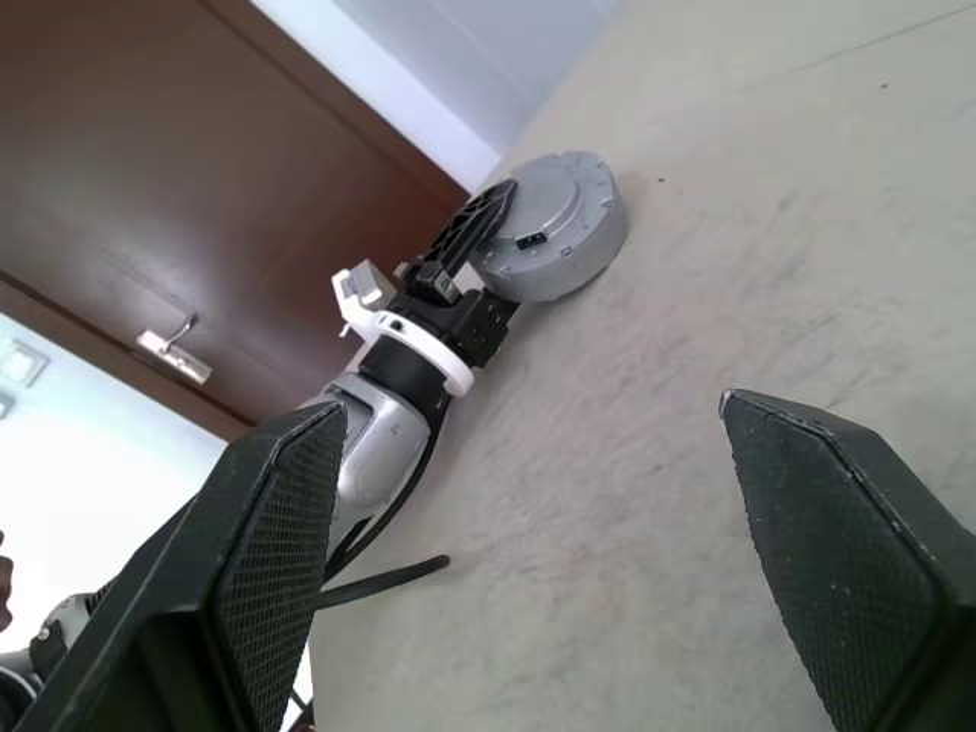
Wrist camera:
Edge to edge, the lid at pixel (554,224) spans 7cm.
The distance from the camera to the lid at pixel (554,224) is 33cm.
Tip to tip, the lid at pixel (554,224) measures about 10cm.
